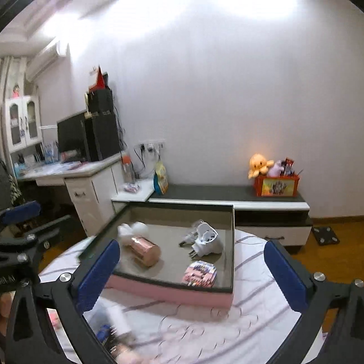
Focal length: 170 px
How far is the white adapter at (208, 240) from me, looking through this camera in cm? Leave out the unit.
31.3
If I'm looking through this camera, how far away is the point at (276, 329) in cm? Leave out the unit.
14.6
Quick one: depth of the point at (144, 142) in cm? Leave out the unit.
141.9
